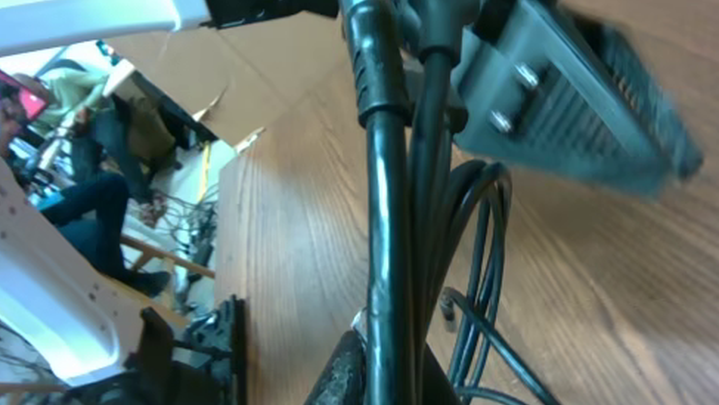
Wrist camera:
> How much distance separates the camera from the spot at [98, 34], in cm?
roughly 24.3 cm
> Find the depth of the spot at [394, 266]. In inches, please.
roughly 2.9 in
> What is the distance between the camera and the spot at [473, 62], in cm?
roughly 19.6 cm
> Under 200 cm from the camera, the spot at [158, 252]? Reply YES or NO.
NO
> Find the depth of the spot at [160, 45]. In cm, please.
roughly 83.7 cm
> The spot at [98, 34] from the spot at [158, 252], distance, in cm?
roughly 243.9 cm
